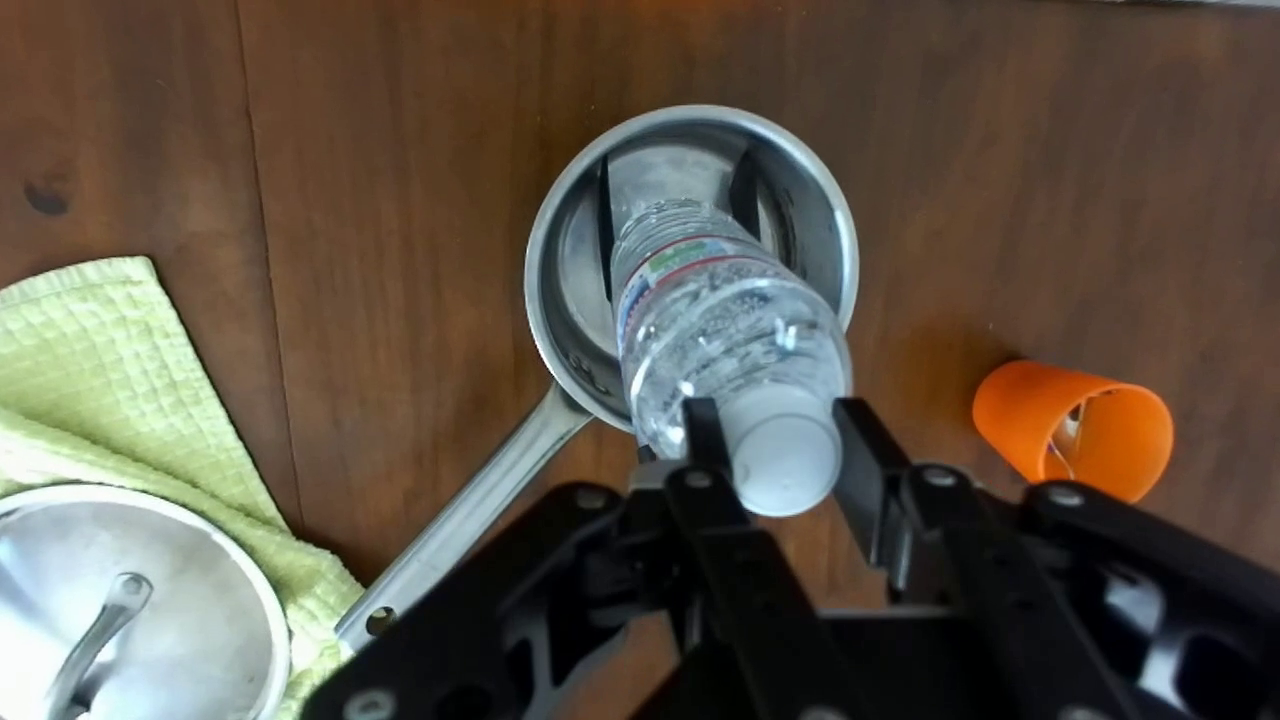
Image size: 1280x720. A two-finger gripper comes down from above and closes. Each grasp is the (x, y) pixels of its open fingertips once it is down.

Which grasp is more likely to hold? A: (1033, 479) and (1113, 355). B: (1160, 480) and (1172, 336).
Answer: A

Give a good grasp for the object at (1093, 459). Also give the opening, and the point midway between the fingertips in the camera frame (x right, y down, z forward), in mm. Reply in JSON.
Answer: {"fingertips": [[1062, 476], [1073, 353]], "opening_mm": 75, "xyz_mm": [240, 30, 416]}

